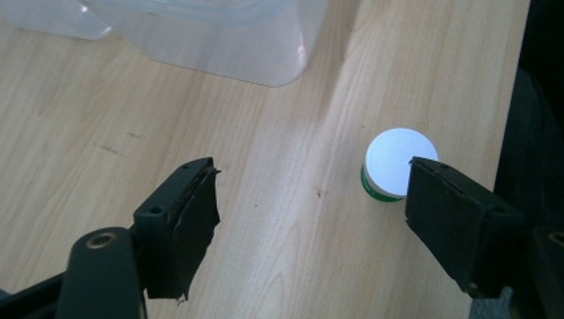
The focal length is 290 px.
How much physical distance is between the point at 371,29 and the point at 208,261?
23.6 cm

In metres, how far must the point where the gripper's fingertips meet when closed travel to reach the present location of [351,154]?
0.12

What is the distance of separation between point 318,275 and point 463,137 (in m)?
0.15

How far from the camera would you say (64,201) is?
10.68 inches

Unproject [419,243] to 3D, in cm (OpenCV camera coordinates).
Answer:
(9.8, 6.0, 20.4)

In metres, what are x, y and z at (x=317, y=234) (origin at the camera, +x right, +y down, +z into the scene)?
(0.027, 0.057, 0.219)

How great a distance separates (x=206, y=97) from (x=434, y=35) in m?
0.20

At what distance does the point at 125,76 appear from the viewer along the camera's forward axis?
0.945 ft

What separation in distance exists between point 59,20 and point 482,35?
0.42 meters

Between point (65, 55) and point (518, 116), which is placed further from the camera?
point (65, 55)

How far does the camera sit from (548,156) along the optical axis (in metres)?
0.28

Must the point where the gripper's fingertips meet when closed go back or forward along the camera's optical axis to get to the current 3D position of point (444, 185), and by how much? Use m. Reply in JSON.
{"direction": "back", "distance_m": 0.032}

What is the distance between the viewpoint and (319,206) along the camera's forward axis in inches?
8.79

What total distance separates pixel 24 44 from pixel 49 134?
0.12m

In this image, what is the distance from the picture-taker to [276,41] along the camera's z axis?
19.1 cm

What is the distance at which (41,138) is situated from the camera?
29.2 centimetres

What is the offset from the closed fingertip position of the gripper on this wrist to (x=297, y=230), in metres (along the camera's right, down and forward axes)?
(0.002, 0.047, 0.109)

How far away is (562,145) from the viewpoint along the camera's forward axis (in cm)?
28.0

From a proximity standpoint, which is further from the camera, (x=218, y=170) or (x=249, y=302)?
(x=218, y=170)

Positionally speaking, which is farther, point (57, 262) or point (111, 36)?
point (111, 36)

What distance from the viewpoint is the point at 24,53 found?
1.061 feet

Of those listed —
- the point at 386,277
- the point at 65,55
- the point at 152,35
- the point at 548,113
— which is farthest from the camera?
the point at 65,55

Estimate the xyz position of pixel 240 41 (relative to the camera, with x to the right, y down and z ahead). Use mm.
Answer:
(-28, -80, 195)

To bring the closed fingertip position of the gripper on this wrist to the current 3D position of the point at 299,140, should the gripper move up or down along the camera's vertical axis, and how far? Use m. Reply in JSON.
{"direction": "up", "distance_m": 0.024}

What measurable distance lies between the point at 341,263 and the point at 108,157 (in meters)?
0.23

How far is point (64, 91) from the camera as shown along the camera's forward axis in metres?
0.30

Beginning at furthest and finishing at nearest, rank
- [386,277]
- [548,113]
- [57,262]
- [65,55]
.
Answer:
[65,55]
[548,113]
[57,262]
[386,277]
